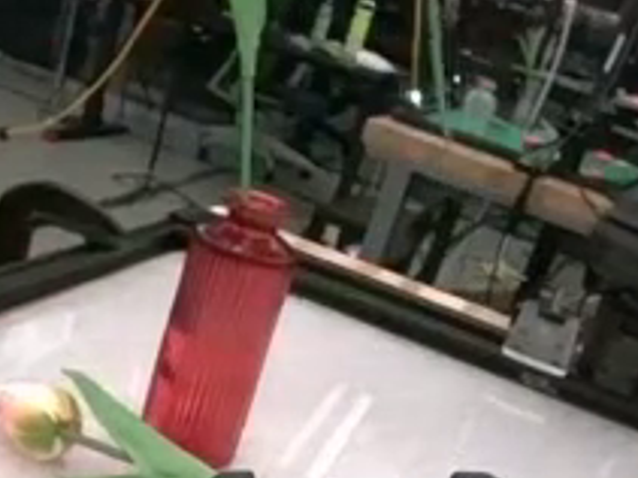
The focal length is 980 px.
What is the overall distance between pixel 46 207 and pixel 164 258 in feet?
0.355

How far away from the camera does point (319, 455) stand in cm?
53.3

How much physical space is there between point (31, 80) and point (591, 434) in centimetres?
497.6

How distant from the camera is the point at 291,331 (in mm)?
709

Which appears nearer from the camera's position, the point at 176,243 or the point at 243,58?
the point at 243,58

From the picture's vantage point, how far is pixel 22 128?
448.2cm

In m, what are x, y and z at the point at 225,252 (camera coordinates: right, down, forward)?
(-0.044, 0.007, 0.454)

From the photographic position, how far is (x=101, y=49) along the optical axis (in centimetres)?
478.4

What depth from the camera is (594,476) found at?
2.046 feet

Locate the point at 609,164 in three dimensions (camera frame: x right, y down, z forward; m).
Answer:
(0.609, -0.151, 2.132)

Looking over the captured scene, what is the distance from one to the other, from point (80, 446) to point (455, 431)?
0.861 feet

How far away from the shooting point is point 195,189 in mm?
4409

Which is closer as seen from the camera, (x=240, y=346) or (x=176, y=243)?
(x=240, y=346)

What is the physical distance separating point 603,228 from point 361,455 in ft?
0.965

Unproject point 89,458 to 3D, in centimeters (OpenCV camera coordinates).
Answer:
(-11.0, 10.4, 45.3)

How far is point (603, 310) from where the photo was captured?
74.8cm

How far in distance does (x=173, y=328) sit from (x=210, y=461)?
0.227 ft

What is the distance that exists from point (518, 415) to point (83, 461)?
0.346m

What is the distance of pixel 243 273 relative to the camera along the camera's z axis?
455 mm

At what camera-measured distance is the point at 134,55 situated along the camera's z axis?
4.580m
